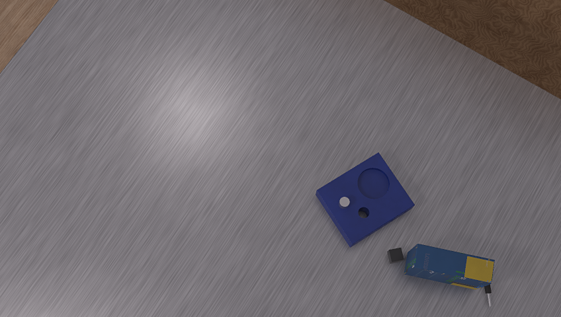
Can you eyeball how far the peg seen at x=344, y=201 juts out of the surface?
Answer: 1.4 centimetres
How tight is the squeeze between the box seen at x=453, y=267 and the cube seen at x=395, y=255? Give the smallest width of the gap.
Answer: 0.5 centimetres
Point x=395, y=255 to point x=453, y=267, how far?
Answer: 9.1 centimetres
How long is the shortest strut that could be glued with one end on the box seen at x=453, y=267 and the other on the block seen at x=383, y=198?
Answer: 4.8 centimetres
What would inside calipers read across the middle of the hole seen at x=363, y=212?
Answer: 1.5 centimetres
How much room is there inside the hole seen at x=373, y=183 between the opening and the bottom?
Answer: 0.8 centimetres
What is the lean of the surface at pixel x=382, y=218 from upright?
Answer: 90°
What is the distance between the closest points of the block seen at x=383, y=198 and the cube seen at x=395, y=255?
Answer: 3.2 centimetres
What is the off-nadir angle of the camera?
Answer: 16°
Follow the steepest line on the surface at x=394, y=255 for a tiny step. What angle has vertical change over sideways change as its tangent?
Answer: 1°
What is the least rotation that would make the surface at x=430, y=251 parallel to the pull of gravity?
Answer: 90°
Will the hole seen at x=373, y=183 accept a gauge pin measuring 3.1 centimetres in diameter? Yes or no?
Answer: yes
